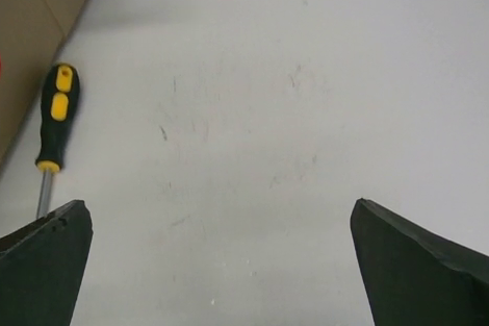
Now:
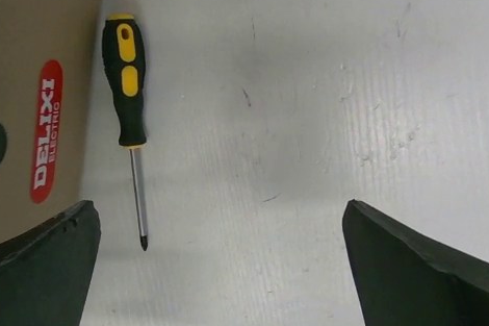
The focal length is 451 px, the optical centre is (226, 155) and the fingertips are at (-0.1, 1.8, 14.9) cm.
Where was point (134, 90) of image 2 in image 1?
[62, 115]
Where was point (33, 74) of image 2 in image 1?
out of view
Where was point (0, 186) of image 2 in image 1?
out of view
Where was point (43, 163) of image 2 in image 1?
out of view
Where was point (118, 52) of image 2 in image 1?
[54, 83]
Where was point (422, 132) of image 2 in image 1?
[325, 156]
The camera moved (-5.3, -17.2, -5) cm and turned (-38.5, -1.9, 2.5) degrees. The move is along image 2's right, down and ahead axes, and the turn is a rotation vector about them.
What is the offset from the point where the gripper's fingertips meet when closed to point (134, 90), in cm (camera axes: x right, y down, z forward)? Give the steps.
Same point in image 1: (62, 115)
Lens distortion: small
Without the rotation = (62, 115) rotated by (38.5, 1.9, -2.5) degrees = (13, -258)
Shift in y = -258 - 90 = -348 px
Pixels from centre = -258 - 155 = -413 px
Depth = (focal length · move down - pixels from centre · move ahead) / shift = (451 · (-17.2) - (-413) · (-5)) / (-348) = (-7757.2 - 2065) / (-348) = -9822.2 / (-348) = 28.2 cm
Right of the camera = (x - centre x) · depth / focal length = (134 - 226) · 28.2 / 451 = -5.8 cm
Down from the camera = (y - centre y) · depth / focal length = (90 - 155) · 28.2 / 451 = -4.1 cm
From the fingertips = (right, down, depth) - fingertips = (-5.8, -4.1, 28.2) - (-0.1, 1.8, 14.9) = (-5.7, -5.9, 13.3) cm
Is that point where the fingertips would close? no
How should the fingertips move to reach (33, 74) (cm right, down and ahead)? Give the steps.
Same point in image 1: out of view, so can't triangulate
Depth ≈ 21.7 cm
Right of the camera = (x - centre x) · depth / focal length = (33 - 226) · 21.7 / 451 = -9.3 cm
Down from the camera = (y - centre y) · depth / focal length = (74 - 155) · 21.7 / 451 = -3.9 cm
From the fingertips = (right, down, depth) - fingertips = (-9.3, -3.9, 21.7) - (-0.1, 1.8, 14.9) = (-9.2, -5.7, 6.8) cm
Is that point where the fingertips would close? no
